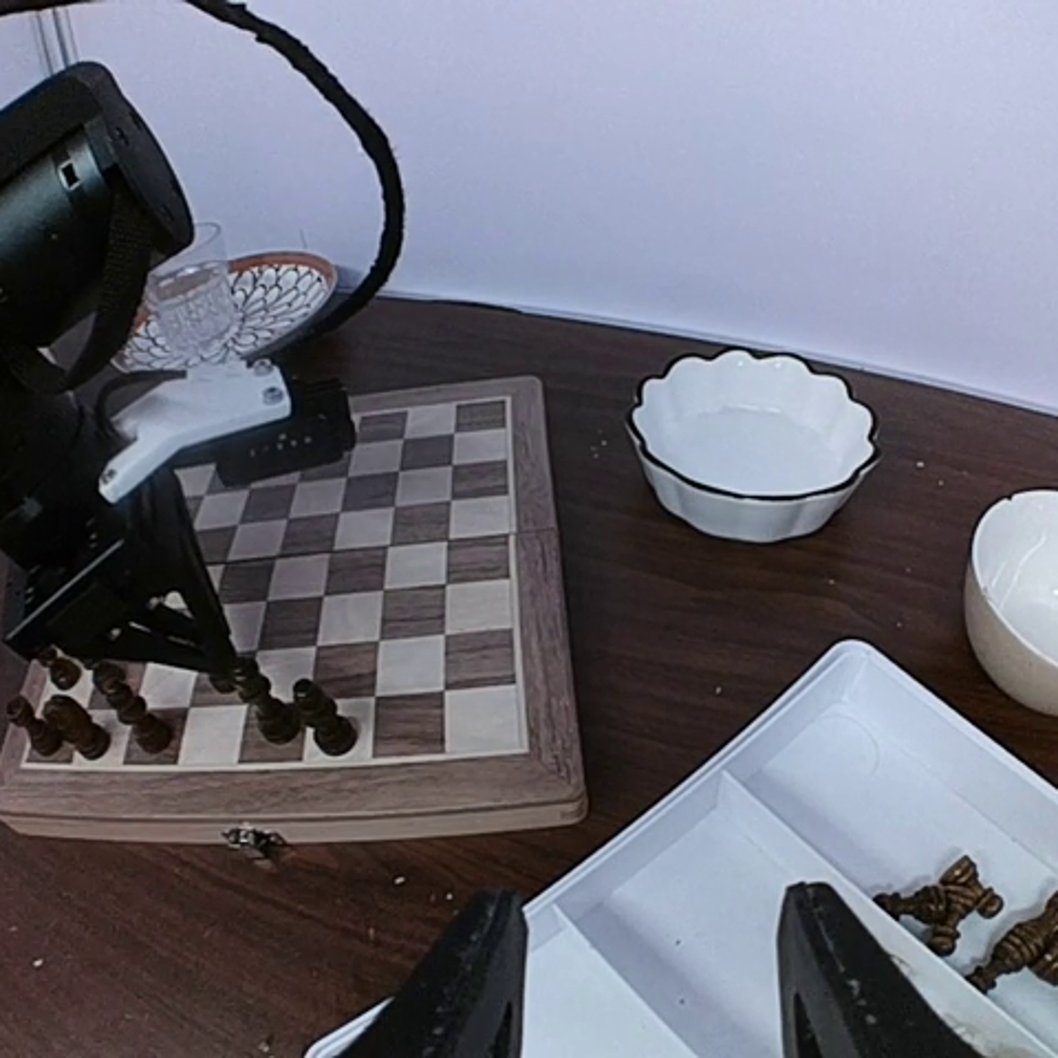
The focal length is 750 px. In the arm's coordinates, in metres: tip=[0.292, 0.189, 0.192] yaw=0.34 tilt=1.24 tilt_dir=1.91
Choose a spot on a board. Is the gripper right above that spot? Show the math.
Board: at (389, 574)
Where the gripper would land: below the picture
Gap right in the picture ≈ -0.127 m
Gap up in the picture ≈ 0.208 m
Picture right, in the arm's axes = (cos(yaw), sin(yaw)) = (cos(0.34), sin(0.34)) = (0.943, 0.333)
Picture up, in the arm's axes = (-sin(yaw), cos(yaw)) = (-0.333, 0.943)
Move = gap right × picture right + gap up × picture up = -0.127 × (0.943, 0.333) + 0.208 × (-0.333, 0.943) = (-0.189, 0.154) m
New position = tip + move = (0.292, 0.189) + (-0.189, 0.154) = (0.103, 0.343) m
Distance to move = √((-0.189)² + 0.154²) = 0.244 m
Lined up (within 0.02 m)? 0.244 ≥ 0.02, so no
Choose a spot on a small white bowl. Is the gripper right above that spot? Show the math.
Small white bowl: at (754, 446)
Where the gripper would land: below the picture
Gap right in the picture ≈ 0.063 m
Gap up in the picture ≈ 0.329 m
Picture right, in the arm's axes = (cos(yaw), sin(yaw)) = (cos(0.34), sin(0.34)) = (0.943, 0.333)
Picture up, in the arm's axes = (-sin(yaw), cos(yaw)) = (-0.333, 0.943)
Move = gap right × picture right + gap up × picture up = 0.063 × (0.943, 0.333) + 0.329 × (-0.333, 0.943) = (-0.050, 0.331) m
New position = tip + move = (0.292, 0.189) + (-0.050, 0.331) = (0.242, 0.520) m
Distance to move = √((-0.050)² + 0.331²) = 0.335 m
Lined up (within 0.02 m)? 0.335 ≥ 0.02, so no
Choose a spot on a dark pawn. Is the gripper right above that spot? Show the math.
Dark pawn: at (333, 732)
Where the gripper would land: below the picture
Gap right in the picture ≈ -0.127 m
Gap up in the picture ≈ 0.113 m
Picture right, in the arm's axes = (cos(yaw), sin(yaw)) = (cos(0.34), sin(0.34)) = (0.943, 0.333)
Picture up, in the arm's axes = (-sin(yaw), cos(yaw)) = (-0.333, 0.943)
Move = gap right × picture right + gap up × picture up = -0.127 × (0.943, 0.333) + 0.113 × (-0.333, 0.943) = (-0.157, 0.064) m
New position = tip + move = (0.292, 0.189) + (-0.157, 0.064) = (0.135, 0.253) m
Distance to move = √((-0.157)² + 0.064²) = 0.170 m
Lined up (within 0.02 m)? 0.170 ≥ 0.02, so no
